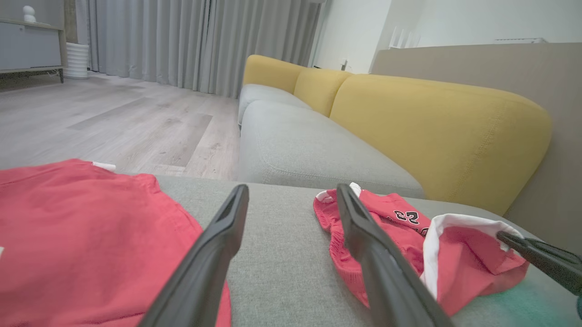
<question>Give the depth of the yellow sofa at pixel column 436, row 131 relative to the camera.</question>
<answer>about 29.4 inches</answer>
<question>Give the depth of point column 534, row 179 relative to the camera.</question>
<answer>about 27.6 inches</answer>
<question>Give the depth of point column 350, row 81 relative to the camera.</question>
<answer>about 56.7 inches</answer>
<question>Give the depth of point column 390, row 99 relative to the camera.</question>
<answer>about 39.8 inches</answer>
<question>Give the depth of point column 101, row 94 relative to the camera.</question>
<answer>about 77.4 inches</answer>
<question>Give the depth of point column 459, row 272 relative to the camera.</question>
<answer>about 9.1 inches</answer>
